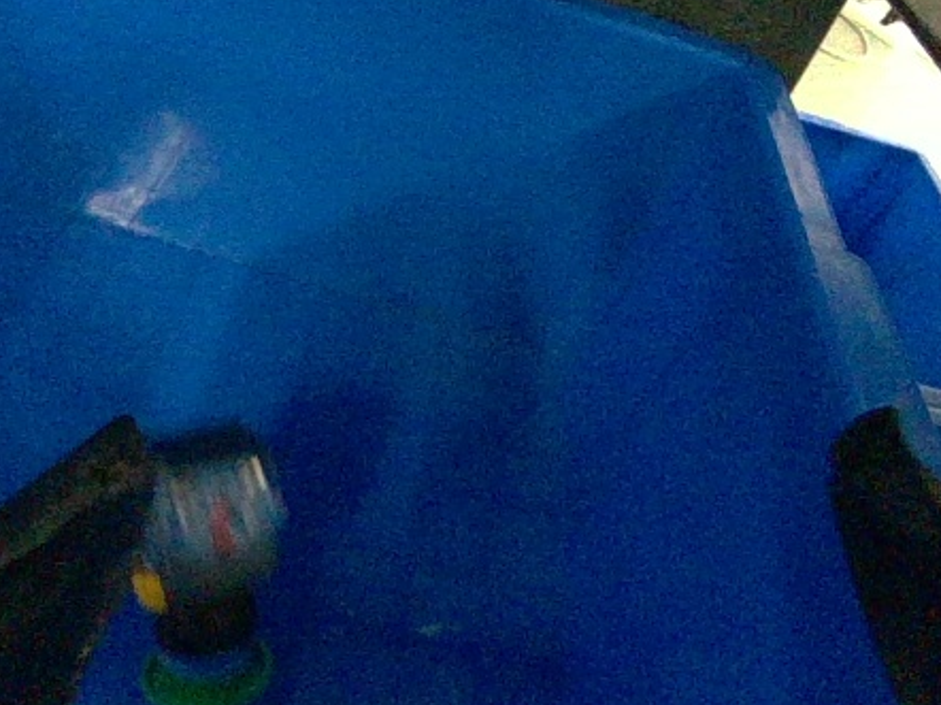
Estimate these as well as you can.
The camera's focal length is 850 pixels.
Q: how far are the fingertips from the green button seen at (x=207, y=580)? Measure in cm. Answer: 16.3 centimeters
